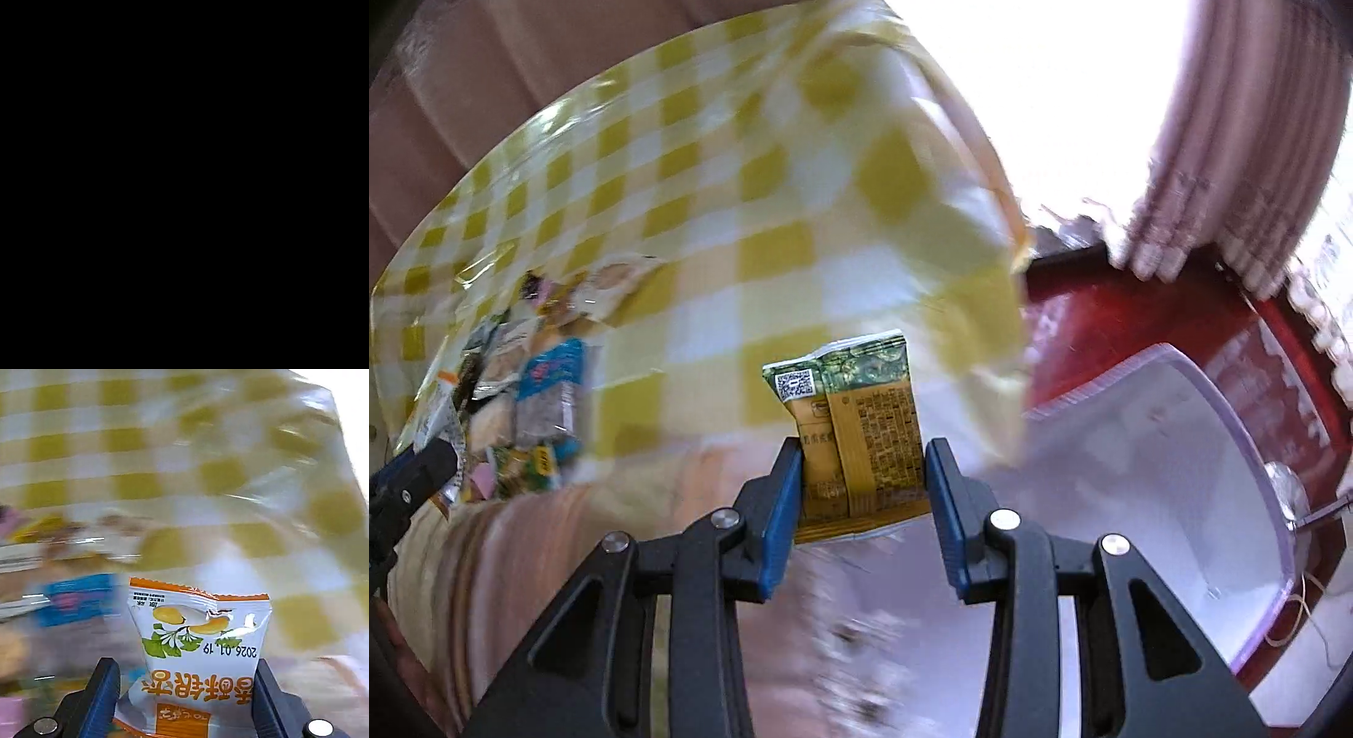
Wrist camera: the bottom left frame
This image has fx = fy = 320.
- distance camera to the white-and-orange snack packet at (199, 661): 11 cm
- farther of the point at (13, 592) and the point at (242, 579): the point at (242, 579)
- the point at (311, 614) vs the point at (331, 502) nearer camera: the point at (311, 614)
- nearer the camera, the point at (245, 638) or the point at (273, 583): the point at (245, 638)
- dist the point at (13, 592) to the white-and-orange snack packet at (199, 661): 16 cm
